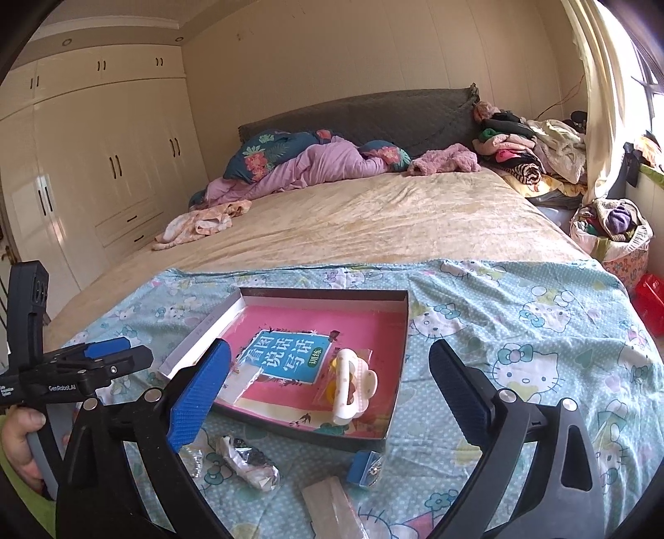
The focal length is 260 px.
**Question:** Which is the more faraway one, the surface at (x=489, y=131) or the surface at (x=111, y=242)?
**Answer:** The surface at (x=111, y=242)

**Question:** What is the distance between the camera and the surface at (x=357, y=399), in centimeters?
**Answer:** 21.8 centimeters

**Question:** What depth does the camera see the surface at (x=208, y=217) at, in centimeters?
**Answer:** 110.2 centimeters

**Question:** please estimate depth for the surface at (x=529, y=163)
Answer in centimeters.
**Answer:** 104.1 centimeters

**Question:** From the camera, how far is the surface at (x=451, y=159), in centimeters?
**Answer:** 120.8 centimeters

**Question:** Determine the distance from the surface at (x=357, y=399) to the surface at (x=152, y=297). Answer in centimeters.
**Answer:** 60.7 centimeters

